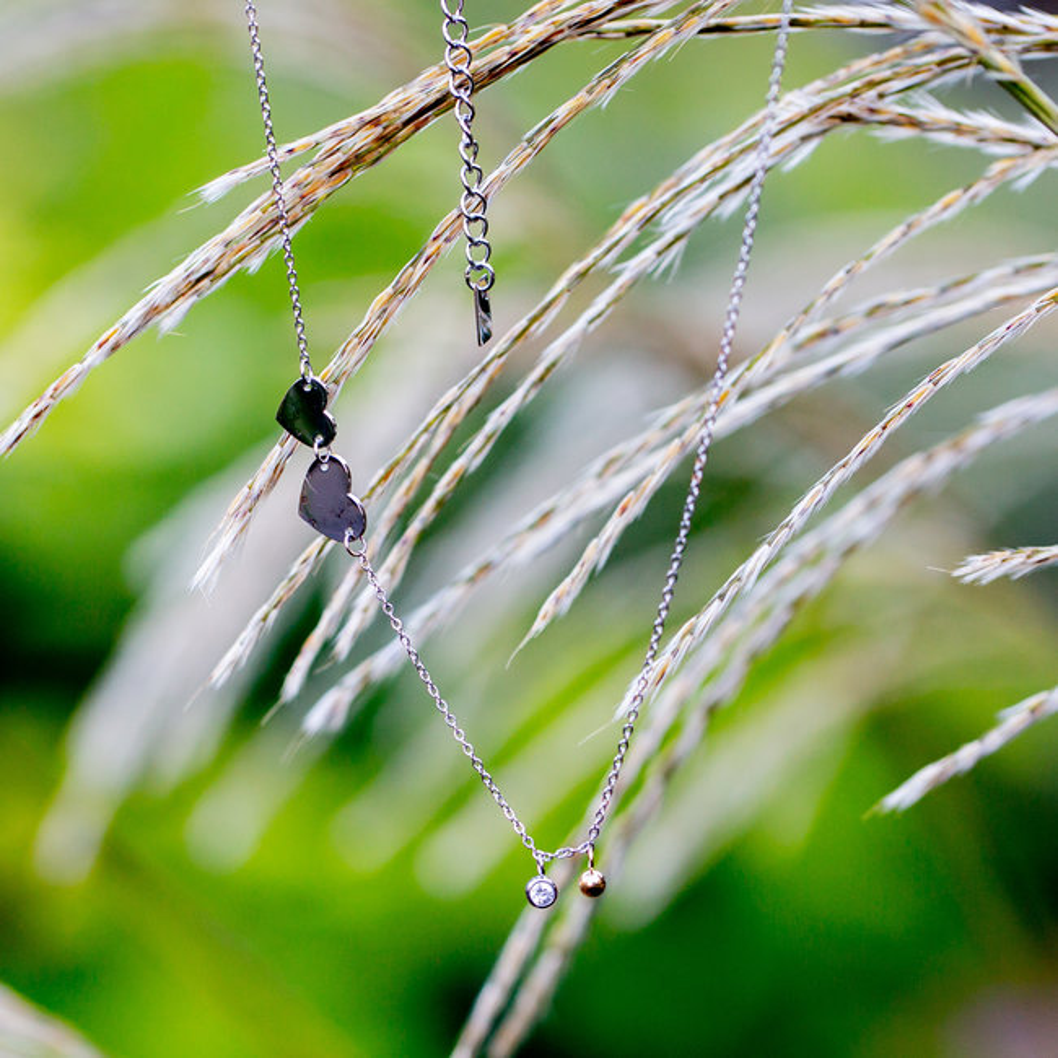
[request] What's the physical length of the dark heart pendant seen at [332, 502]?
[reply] 1.1 cm
